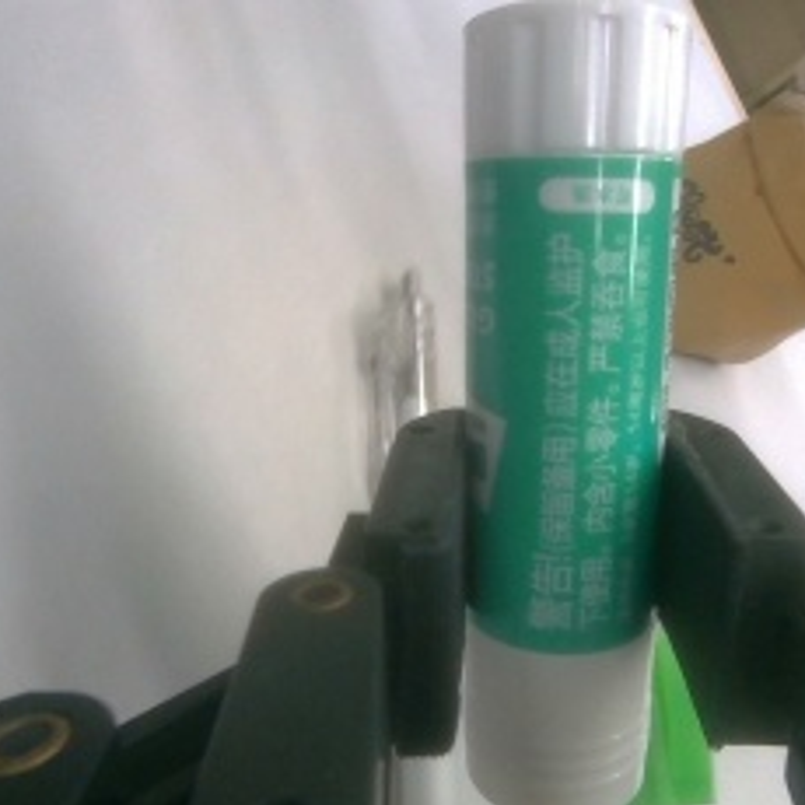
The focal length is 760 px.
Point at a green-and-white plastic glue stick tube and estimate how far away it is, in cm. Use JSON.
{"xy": [579, 61], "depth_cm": 6.4}
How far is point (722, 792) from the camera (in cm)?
20.9
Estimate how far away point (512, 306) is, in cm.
7.1
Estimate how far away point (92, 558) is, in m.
0.12
